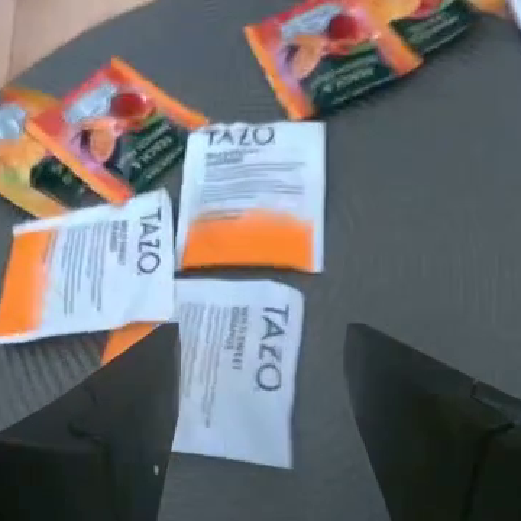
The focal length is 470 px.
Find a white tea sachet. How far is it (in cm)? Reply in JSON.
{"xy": [233, 368], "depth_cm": 17.8}
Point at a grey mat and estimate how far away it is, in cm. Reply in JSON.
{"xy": [517, 230], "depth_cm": 18.2}
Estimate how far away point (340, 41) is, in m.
0.24
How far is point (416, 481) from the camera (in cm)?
7.6
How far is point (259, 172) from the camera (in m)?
0.21
